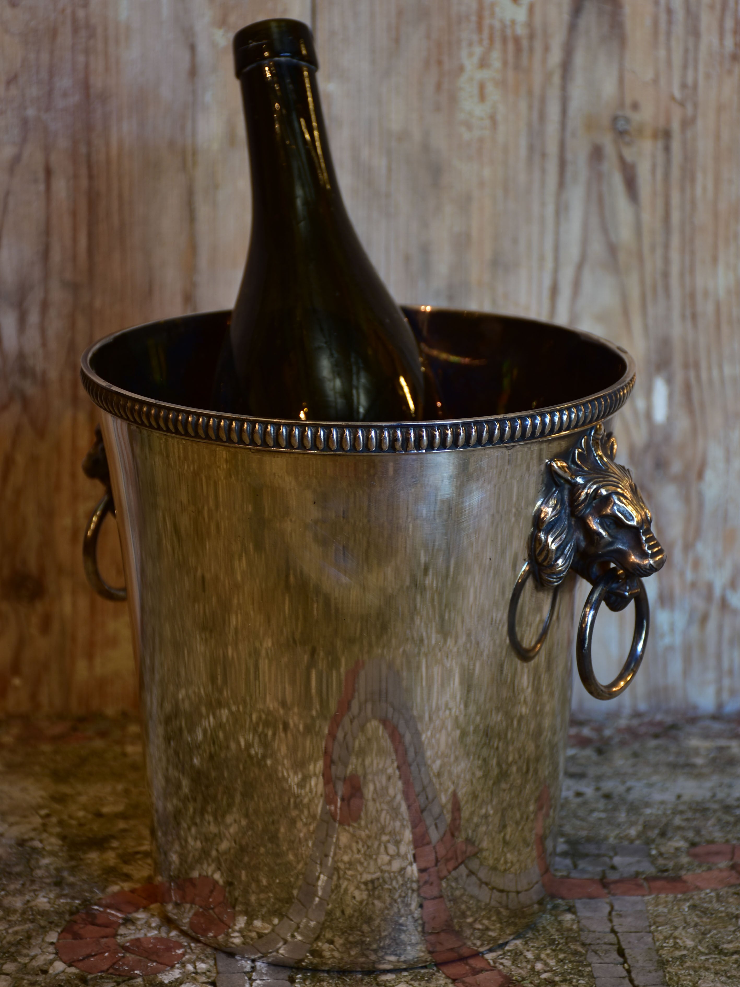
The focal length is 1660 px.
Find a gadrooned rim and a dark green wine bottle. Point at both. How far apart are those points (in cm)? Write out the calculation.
Gadrooned rim: pixel (356, 432), depth ≈ 51.5 cm
Dark green wine bottle: pixel (306, 263), depth ≈ 63.8 cm
Offset in the image plane ≈ 7.3 cm
Depth offset = 63.8 - 51.5 = 12.3 cm
Straight-line distance = √(offset in the image plane² + depth offset²) = √(7.3² + 12.3²) = 14.3 cm
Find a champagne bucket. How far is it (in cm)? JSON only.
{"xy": [363, 633], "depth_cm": 54.7}
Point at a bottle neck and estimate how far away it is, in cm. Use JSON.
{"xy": [288, 147], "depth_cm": 62.1}
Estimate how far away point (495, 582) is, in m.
0.551
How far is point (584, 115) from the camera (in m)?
0.701
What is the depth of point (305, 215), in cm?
63.4
